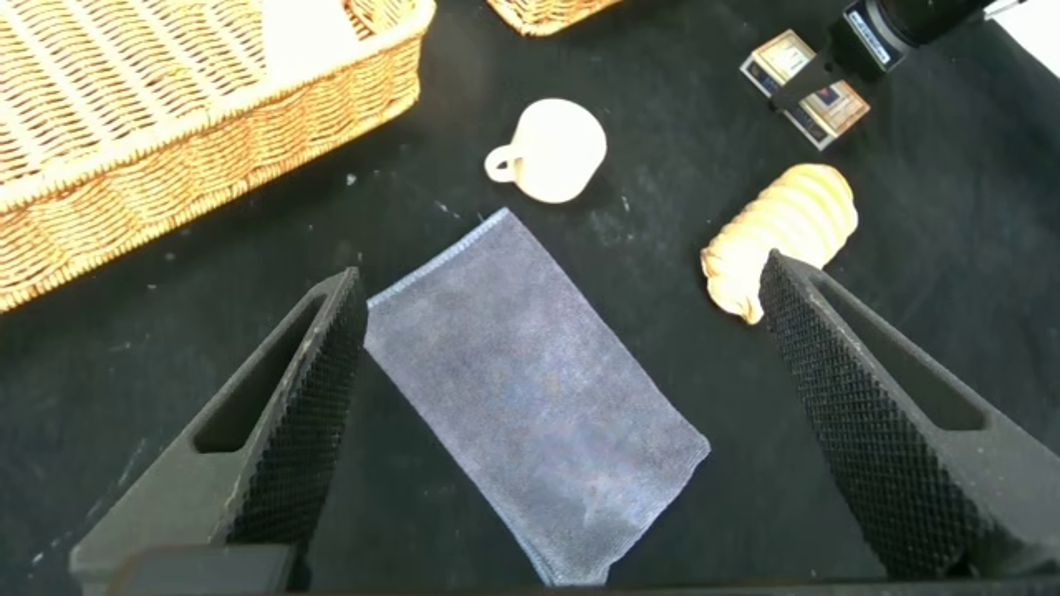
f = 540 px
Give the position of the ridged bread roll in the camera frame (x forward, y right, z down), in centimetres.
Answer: (34.9, 18.4, -5.1)
